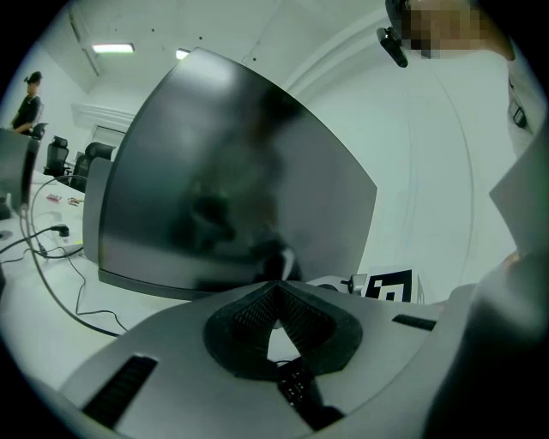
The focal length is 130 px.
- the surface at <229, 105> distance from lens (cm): 13.6
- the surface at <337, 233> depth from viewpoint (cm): 29.2
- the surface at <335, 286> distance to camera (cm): 17.7
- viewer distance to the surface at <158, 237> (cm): 12.1
